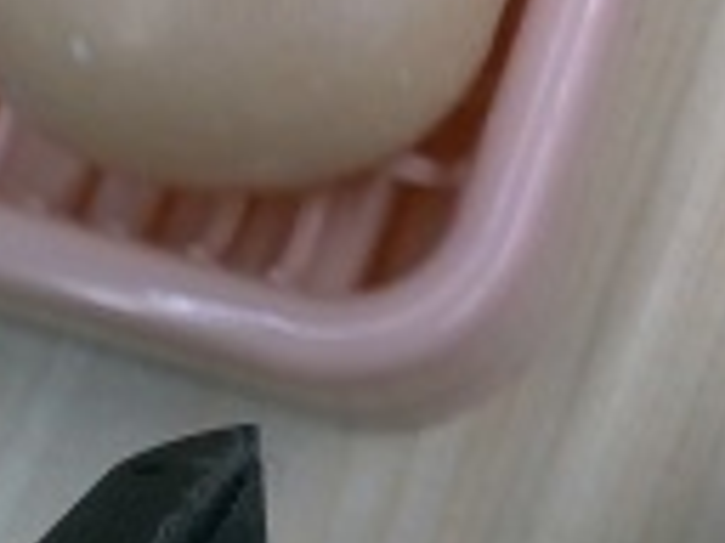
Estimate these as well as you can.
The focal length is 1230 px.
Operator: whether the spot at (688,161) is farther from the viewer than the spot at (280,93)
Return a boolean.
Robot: True
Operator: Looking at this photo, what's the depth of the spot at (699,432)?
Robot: About 5.6 inches
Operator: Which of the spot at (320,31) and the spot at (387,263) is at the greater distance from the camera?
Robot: The spot at (387,263)
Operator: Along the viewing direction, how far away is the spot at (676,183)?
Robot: About 5.8 inches
